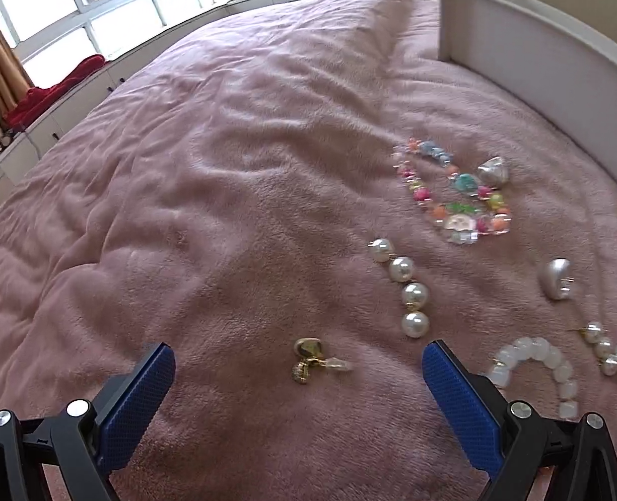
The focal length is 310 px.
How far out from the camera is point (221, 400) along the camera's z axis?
11.5 cm

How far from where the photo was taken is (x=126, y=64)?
1107 millimetres

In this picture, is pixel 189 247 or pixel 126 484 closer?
pixel 126 484

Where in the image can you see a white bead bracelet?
(539, 374)

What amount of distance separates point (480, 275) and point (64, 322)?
0.815 feet

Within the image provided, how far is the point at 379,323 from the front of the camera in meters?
0.134

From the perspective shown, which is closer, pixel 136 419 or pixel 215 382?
pixel 136 419

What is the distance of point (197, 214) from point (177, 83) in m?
0.475

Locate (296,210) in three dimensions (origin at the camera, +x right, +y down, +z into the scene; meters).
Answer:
(-0.006, -0.022, 0.170)

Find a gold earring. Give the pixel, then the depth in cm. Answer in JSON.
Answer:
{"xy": [311, 359], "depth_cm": 12.9}

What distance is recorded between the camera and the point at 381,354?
12.5cm

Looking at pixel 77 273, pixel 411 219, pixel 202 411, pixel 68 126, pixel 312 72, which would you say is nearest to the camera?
pixel 202 411

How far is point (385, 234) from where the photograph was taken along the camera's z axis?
0.526ft

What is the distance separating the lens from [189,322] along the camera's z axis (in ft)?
0.437

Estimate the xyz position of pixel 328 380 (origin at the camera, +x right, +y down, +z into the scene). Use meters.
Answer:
(0.009, 0.055, 0.122)

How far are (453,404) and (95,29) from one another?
8.082 feet

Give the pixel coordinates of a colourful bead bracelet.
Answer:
(454, 193)

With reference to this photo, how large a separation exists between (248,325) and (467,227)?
12.2cm

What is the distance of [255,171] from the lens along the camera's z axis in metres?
0.190

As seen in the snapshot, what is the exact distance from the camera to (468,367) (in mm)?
114

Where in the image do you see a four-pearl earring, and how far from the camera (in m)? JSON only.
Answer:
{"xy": [415, 296], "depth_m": 0.133}
